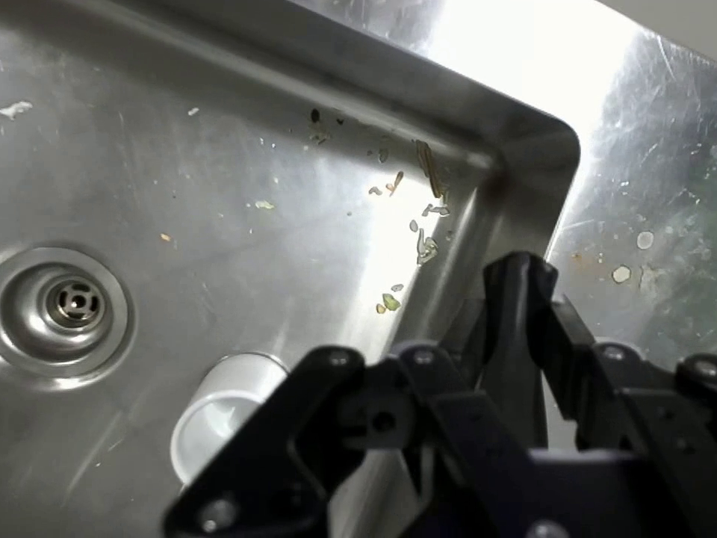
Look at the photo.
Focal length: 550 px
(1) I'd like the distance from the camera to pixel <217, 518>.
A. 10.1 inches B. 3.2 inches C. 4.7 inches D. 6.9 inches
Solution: B.
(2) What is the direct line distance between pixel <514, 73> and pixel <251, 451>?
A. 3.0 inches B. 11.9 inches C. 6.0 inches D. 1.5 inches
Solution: B.
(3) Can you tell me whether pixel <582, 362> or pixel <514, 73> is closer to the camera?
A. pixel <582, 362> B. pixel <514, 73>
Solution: A.
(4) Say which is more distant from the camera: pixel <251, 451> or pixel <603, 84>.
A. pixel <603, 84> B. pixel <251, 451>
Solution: A.
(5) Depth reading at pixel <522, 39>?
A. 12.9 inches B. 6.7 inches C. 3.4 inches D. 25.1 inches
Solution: A.
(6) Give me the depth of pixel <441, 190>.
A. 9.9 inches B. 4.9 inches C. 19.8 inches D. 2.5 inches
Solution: C.
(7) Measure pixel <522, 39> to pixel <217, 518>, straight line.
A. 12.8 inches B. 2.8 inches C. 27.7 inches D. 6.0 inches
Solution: A.
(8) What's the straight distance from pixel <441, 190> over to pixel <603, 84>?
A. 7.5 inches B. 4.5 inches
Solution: A.
